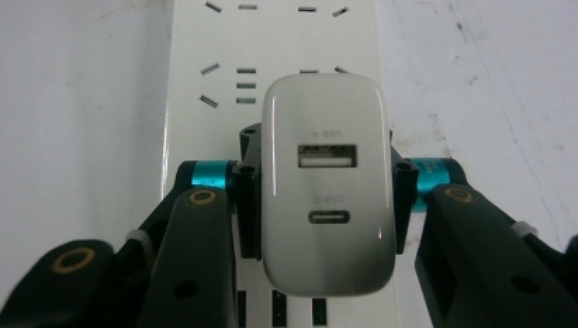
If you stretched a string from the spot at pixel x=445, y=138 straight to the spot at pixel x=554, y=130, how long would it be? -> 6.2 cm
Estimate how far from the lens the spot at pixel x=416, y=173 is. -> 7.9 cm
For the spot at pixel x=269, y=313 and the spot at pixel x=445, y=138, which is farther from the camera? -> the spot at pixel x=445, y=138
